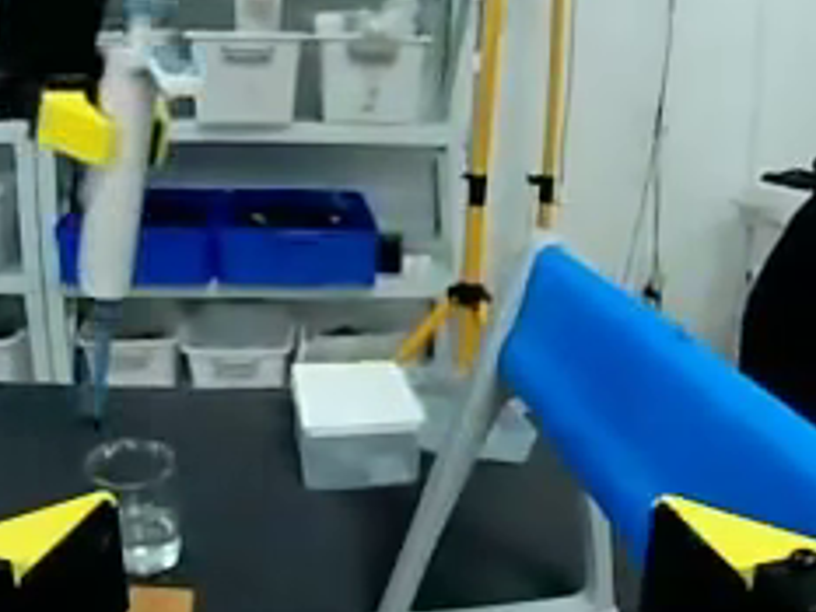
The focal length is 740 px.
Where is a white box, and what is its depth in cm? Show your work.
Pixel: (355, 410)
Endpoints: (300, 428), (423, 422)
Span in pixels = √((423 − 300)² + (428 − 422)²) = 123 px
Real span ≈ 10.2 cm
Distance from the camera = focal length × real span / span in pixels = 740 × 10.2 / 123 = 61.4 cm
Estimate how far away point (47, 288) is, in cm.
185.6
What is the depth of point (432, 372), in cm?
75.5
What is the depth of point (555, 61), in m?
2.03
